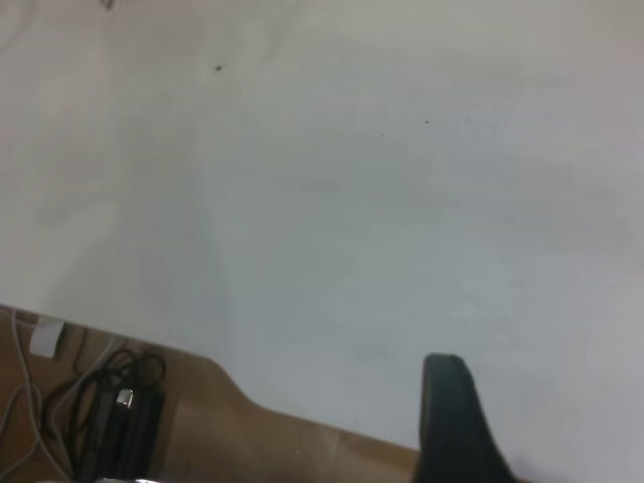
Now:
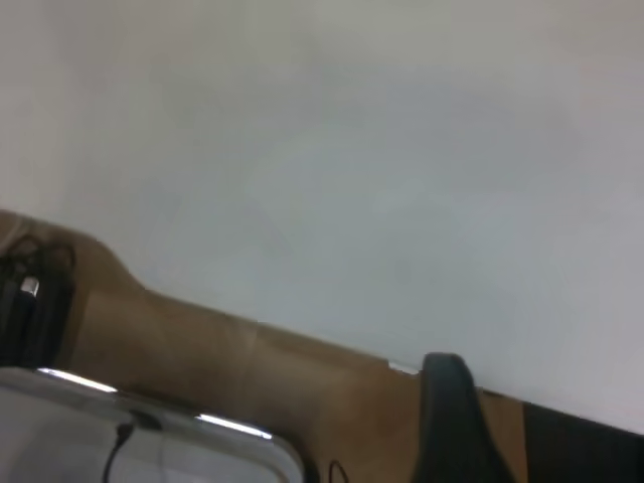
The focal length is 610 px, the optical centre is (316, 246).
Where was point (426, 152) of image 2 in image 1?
[501, 268]
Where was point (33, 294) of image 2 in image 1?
[127, 405]
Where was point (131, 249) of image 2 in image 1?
[241, 368]
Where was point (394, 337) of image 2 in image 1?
hidden
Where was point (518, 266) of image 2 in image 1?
[601, 372]
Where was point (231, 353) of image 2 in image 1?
[315, 460]
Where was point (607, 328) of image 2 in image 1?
out of view
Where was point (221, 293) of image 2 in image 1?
[322, 406]
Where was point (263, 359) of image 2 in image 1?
[346, 466]
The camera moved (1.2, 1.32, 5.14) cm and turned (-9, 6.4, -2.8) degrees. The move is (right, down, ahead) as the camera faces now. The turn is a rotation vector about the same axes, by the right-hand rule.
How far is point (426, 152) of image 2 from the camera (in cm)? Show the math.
In image 1: (501, 268)
Lens distortion: small
Without the rotation = (501, 268) rotated by (9, -6.4, 2.8) degrees = (431, 180)
Shift in y = 180 - 152 = 28 px
Pixels from centre = 180 - 246 = -66 px
Depth = (focal length * move down - pixels from centre * move ahead) / shift = (610 * 1.32 - (-66) * 5.14) / 28 = (805.2 - (-339.24)) / 28 = 1144.44 / 28 = 40.9 cm
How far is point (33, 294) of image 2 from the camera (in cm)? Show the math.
In image 1: (127, 405)
Lens distortion: small
Without the rotation = (127, 405) rotated by (9, -6.4, 2.8) degrees = (50, 299)
Shift in x = 50 - 33 = 17 px
Pixels from centre = 50 - 316 = -266 px
Depth = (focal length * move right - pixels from centre * move ahead) / shift = (610 * 1.2 - (-266) * 5.14) / 17 = (732 - (-1367.24)) / 17 = 2099.24 / 17 = 123.5 cm
